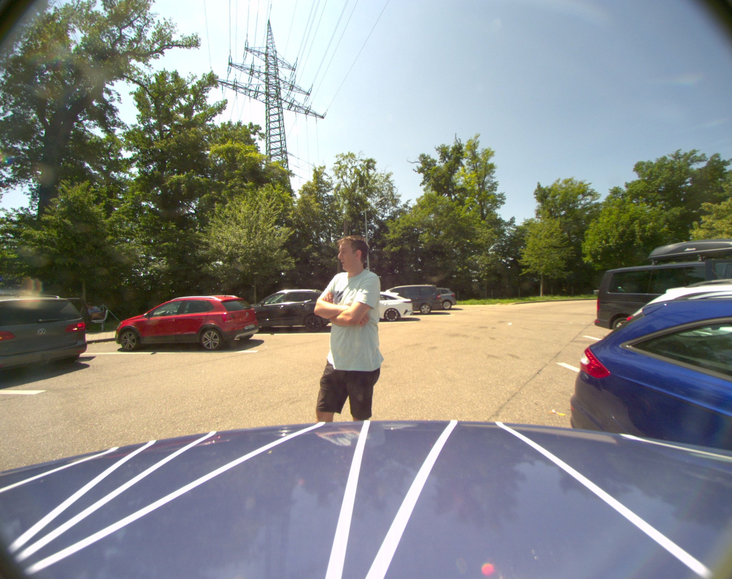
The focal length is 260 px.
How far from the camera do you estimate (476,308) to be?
61.0ft

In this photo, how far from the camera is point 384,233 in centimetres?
2982

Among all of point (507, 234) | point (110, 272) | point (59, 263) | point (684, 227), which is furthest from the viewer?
point (684, 227)

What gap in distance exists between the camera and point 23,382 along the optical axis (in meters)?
5.19

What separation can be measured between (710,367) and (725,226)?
849 inches

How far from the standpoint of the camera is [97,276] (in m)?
12.0

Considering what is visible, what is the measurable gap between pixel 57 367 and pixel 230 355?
10.7ft

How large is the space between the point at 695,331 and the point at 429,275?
2709cm

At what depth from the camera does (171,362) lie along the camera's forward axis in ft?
21.0

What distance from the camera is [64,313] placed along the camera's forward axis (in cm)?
570

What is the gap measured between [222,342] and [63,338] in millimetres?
3011

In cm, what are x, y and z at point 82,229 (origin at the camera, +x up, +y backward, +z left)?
(292, -1187, 1317)

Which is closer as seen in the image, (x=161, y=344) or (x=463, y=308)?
(x=161, y=344)

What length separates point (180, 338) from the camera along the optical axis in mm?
6907

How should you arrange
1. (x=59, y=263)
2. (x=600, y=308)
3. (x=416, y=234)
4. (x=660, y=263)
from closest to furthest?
(x=660, y=263) < (x=600, y=308) < (x=59, y=263) < (x=416, y=234)

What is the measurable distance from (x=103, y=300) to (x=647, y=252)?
4349 cm

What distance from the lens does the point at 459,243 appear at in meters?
27.1

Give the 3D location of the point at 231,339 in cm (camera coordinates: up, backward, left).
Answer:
(-127, -688, 363)

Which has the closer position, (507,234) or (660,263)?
(660,263)

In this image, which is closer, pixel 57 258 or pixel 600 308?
pixel 600 308

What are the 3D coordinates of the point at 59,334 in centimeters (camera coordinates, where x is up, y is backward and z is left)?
(-87, -543, 651)

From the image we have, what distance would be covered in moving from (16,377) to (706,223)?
94.3 ft

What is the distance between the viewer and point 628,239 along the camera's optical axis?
2361 centimetres
